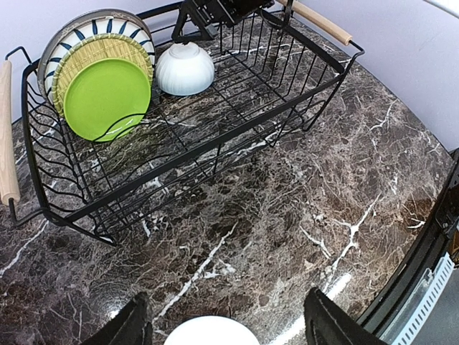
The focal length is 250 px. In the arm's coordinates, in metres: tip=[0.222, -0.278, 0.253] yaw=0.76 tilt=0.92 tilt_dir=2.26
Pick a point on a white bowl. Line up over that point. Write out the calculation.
White bowl: pixel (185, 71)
Going straight down, the gripper lands at: (213, 299)
Error right in the image ≈ -0.053 m
Error up in the image ≈ 0.355 m
Image right, in the arm's axes = (cos(yaw), sin(yaw)) = (cos(0.76), sin(0.76)) = (0.725, 0.689)
Image up, in the arm's axes = (-sin(yaw), cos(yaw)) = (-0.689, 0.725)
Move = error right × image right + error up × image up = -0.053 × (0.725, 0.689) + 0.355 × (-0.689, 0.725) = (-0.283, 0.221) m
Goal = tip + move = (0.222, -0.278) + (-0.283, 0.221) = (-0.061, -0.057) m
Length of the move = √((-0.283)² + 0.221²) = 0.359 m
Lined up before the move (within 0.02 m)? 0.359 ≥ 0.02, so no
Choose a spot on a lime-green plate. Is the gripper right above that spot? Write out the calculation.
Lime-green plate: pixel (110, 90)
Going straight down, the gripper lands at: (213, 299)
Error right in the image ≈ -0.170 m
Error up in the image ≈ 0.293 m
Image right, in the arm's axes = (cos(yaw), sin(yaw)) = (cos(0.76), sin(0.76)) = (0.725, 0.689)
Image up, in the arm's axes = (-sin(yaw), cos(yaw)) = (-0.689, 0.725)
Move = error right × image right + error up × image up = -0.170 × (0.725, 0.689) + 0.293 × (-0.689, 0.725) = (-0.325, 0.095) m
Goal = tip + move = (0.222, -0.278) + (-0.325, 0.095) = (-0.103, -0.183) m
Length of the move = √((-0.325)² + 0.095²) = 0.339 m
Lined up (within 0.02 m)? 0.339 ≥ 0.02, so no
